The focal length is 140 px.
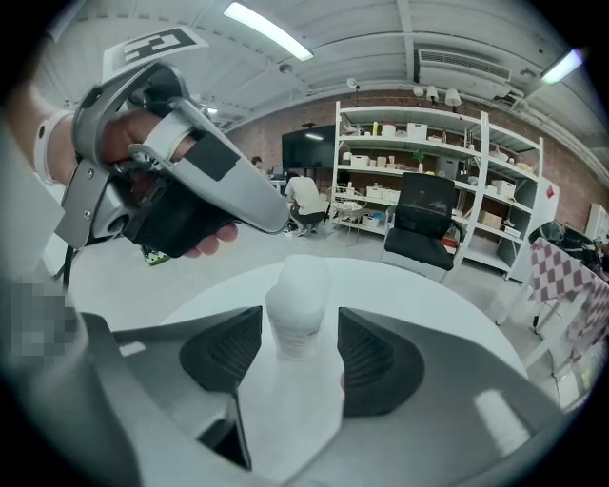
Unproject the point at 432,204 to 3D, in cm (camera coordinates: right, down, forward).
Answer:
(104.0, -29.1, 89.4)

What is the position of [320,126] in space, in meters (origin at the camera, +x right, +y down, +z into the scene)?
(0.286, -1.756, 1.878)

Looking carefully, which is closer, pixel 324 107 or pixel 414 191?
pixel 414 191

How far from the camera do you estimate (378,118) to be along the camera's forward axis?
4.990 feet

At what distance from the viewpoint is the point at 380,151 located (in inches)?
73.14

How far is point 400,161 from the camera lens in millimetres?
1743

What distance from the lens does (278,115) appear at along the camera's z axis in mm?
2635

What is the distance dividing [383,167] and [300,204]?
1151 millimetres

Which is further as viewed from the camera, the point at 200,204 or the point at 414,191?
the point at 414,191

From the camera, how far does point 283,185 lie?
286.8 centimetres

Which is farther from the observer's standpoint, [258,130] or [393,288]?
[258,130]

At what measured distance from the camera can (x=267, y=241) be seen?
5.909ft

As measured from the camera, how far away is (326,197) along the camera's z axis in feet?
8.85

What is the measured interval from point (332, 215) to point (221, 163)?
7.118 ft

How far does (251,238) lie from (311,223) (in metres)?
0.82

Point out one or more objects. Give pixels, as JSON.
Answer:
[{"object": "lid", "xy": [303, 273]}, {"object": "container", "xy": [296, 334]}]

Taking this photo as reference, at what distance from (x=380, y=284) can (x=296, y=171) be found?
2726 millimetres

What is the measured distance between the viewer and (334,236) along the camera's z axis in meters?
1.96
